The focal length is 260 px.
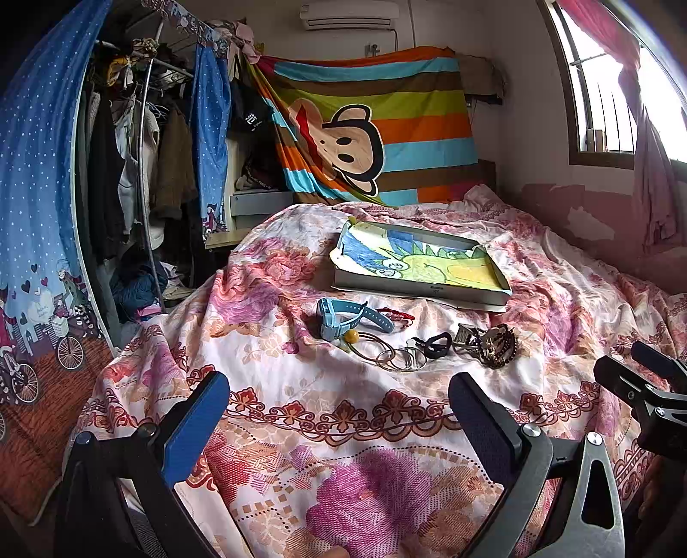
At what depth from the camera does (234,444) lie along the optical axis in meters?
0.169

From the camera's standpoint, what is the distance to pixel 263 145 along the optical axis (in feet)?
4.516

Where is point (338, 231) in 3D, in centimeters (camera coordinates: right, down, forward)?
(-0.3, -16.8, 64.6)

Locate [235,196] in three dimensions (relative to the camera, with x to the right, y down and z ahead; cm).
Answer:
(-62.4, -61.3, 141.3)

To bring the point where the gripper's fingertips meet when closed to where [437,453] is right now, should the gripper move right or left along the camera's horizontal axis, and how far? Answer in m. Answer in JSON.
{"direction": "right", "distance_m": 0.067}

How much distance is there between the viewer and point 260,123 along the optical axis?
120.8cm

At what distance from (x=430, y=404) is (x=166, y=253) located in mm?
1399

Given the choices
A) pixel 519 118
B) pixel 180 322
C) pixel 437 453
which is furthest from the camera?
pixel 519 118

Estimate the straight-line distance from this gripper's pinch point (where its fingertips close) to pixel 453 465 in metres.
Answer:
0.105

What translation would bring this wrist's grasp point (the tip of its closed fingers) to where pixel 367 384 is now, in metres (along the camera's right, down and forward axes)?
(0.026, 0.044, 0.104)

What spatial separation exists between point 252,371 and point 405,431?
0.167 m

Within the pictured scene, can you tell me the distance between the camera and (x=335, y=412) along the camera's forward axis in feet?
0.745

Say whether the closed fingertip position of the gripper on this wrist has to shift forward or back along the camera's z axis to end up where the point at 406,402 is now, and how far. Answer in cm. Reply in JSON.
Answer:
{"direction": "forward", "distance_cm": 7.0}

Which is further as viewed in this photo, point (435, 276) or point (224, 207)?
point (224, 207)

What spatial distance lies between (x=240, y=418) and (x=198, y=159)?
1146mm

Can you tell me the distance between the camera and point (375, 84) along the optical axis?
1354 mm

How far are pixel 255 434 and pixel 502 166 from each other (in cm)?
230.3

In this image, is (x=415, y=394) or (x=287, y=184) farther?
(x=287, y=184)

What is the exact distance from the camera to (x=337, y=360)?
10.87 inches

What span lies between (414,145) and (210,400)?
1930mm

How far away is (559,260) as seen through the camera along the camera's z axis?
736 mm

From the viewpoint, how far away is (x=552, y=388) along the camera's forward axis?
0.231 metres

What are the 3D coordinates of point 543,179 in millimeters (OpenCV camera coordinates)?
(1283, -755, 1163)

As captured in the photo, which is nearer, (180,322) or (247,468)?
(247,468)

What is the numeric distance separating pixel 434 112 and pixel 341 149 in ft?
2.499

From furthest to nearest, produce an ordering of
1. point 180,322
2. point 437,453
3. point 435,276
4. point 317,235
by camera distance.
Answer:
point 317,235 → point 435,276 → point 180,322 → point 437,453

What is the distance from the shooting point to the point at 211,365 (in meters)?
0.249
